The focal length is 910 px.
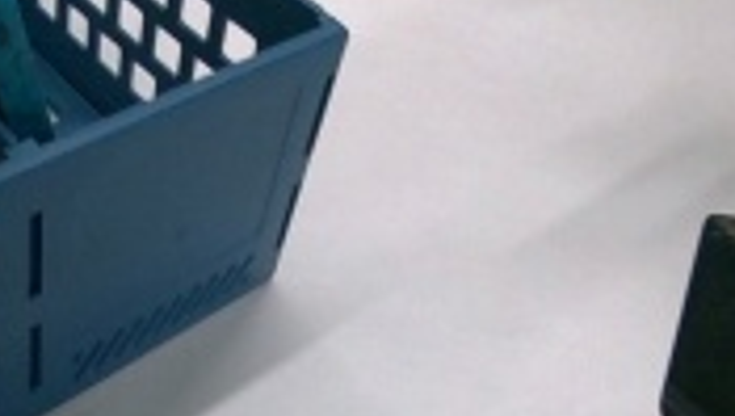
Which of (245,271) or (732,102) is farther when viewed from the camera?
(732,102)

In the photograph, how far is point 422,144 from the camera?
1.098ft

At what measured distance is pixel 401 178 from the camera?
31.8 centimetres

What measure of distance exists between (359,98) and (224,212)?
13.2 centimetres

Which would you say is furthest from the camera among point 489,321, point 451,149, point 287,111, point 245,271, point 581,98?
point 581,98

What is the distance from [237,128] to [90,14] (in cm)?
10.3

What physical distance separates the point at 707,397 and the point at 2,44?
0.124 metres

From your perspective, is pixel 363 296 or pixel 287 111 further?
pixel 363 296

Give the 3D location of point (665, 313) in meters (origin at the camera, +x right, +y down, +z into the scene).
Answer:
(0.089, 0.033, 0.305)

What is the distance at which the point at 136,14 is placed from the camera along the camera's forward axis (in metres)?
0.344

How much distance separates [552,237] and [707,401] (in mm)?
226

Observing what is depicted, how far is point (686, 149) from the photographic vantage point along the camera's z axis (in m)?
0.372

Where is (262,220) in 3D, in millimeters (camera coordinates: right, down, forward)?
(-28, 3, 241)

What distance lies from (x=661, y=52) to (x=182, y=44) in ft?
0.783

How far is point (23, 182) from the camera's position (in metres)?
0.158

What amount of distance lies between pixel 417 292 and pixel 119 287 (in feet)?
0.343

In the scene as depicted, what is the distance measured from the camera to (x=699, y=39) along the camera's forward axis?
43.3 centimetres

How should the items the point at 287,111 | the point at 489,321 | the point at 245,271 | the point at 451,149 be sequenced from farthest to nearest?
the point at 451,149
the point at 489,321
the point at 245,271
the point at 287,111

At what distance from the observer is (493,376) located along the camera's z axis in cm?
26.8

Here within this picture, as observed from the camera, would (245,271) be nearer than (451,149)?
Yes

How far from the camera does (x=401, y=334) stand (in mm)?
269

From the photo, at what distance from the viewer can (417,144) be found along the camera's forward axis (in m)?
0.334

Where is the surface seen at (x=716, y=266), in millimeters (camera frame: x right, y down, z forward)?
(31, 6, 92)
